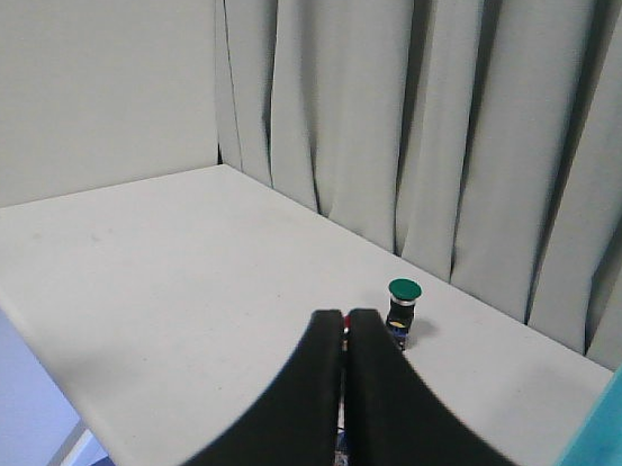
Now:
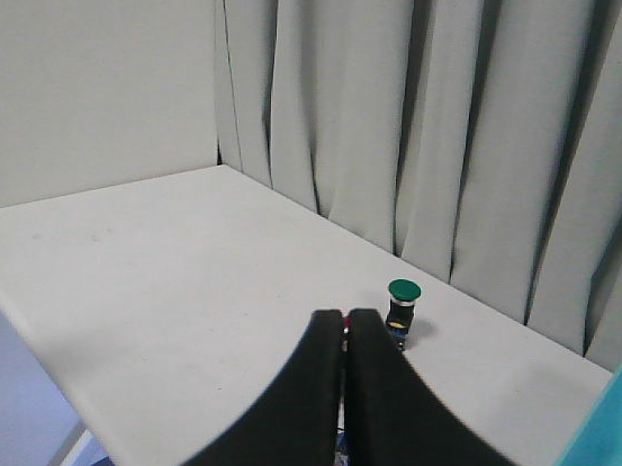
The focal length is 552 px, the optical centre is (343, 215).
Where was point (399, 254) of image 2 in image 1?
[400, 254]
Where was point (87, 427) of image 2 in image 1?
[87, 427]
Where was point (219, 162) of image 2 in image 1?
[220, 162]
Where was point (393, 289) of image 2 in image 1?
[393, 289]
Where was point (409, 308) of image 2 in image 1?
[410, 308]
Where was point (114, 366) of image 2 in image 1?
[114, 366]
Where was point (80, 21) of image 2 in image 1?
[80, 21]
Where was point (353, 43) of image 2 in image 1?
[353, 42]
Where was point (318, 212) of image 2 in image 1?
[319, 211]
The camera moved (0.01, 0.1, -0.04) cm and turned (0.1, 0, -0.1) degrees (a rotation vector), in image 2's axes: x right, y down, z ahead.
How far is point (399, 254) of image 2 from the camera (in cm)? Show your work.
In image 1: (400, 254)
Lens distortion: small
With the camera's turn undone = (400, 254) rotated by (-0.1, 0, 0.1) degrees = (400, 255)
Parallax in x = 400 - 399 = 1 px, too small to triangulate
Depth by eye ≈ 86.8 cm
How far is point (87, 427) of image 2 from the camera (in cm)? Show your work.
In image 1: (87, 427)
Lens distortion: small
With the camera's turn undone = (87, 427) rotated by (-0.1, 0, 0.1) degrees = (86, 428)
Parallax in x = 86 - 87 = -1 px, too small to triangulate
Depth by eye ≈ 52.7 cm
